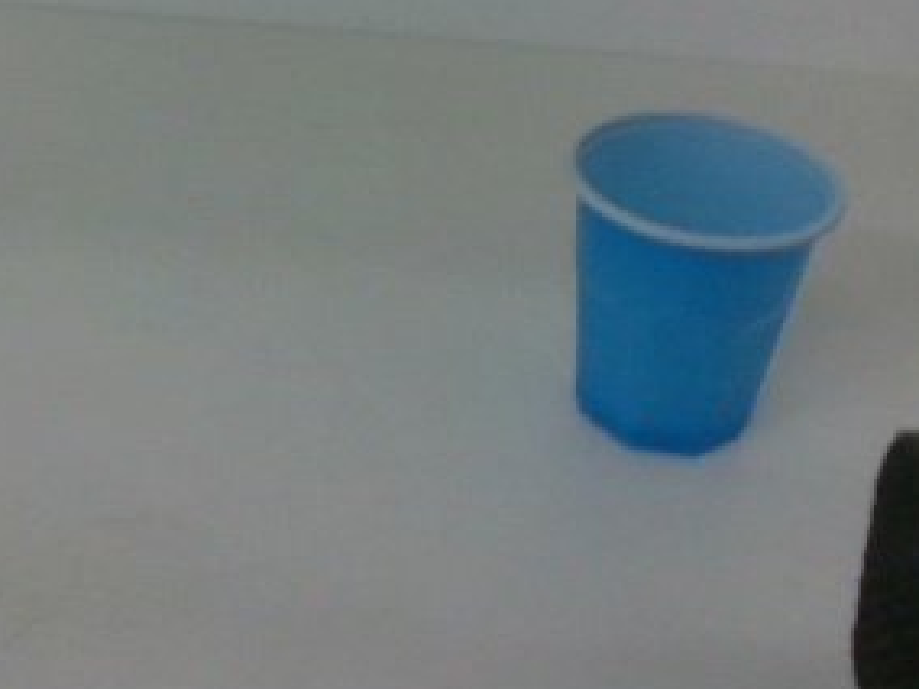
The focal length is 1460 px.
(1) I'm about to grab the cup at x=713, y=202. How wide is it in inches? Number only.
Solution: 2.2
(2) how big is the cup at x=713, y=202 lengthwise
(Unit: inches) Number only.
Solution: 3.6
(3) Estimate depth: the cup at x=713, y=202. (Unit: inches) Number only.
Solution: 15.9
